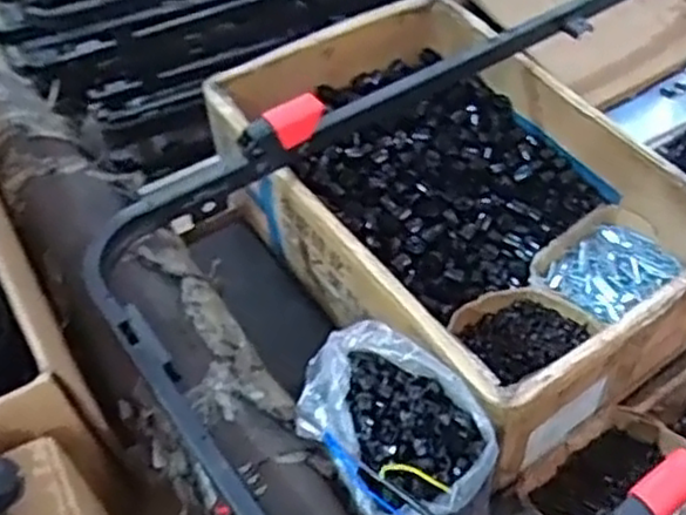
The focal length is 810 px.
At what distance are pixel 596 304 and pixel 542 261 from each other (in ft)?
0.252

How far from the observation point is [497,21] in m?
1.131

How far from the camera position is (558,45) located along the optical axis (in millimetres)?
1107

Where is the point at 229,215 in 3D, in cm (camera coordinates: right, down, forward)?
(-14.4, -5.4, 105.5)

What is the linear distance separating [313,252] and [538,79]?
0.355 metres

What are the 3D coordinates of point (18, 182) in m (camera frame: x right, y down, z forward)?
(-0.317, -0.074, 0.836)

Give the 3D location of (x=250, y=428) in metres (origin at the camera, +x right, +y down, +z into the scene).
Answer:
(-0.073, 0.137, 0.656)

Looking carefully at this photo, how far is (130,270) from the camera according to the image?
758mm

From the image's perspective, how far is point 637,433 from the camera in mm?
799

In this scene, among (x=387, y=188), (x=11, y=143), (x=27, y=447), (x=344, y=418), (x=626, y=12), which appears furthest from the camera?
(x=626, y=12)

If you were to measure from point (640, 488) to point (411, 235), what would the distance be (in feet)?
1.524

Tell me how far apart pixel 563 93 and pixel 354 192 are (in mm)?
271

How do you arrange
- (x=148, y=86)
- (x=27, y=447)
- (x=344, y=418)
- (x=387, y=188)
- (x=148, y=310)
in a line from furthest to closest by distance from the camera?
(x=148, y=86) → (x=387, y=188) → (x=148, y=310) → (x=344, y=418) → (x=27, y=447)

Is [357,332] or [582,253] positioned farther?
[582,253]

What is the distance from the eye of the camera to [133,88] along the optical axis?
1.640 m

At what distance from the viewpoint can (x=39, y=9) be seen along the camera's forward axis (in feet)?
4.851

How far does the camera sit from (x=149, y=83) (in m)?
1.649

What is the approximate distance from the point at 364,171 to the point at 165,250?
0.296m

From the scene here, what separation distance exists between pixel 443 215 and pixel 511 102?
0.605 feet

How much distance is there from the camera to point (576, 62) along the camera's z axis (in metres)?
1.137

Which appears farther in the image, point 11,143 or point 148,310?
point 11,143

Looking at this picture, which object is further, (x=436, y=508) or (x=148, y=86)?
(x=148, y=86)

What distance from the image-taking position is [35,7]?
1476 mm
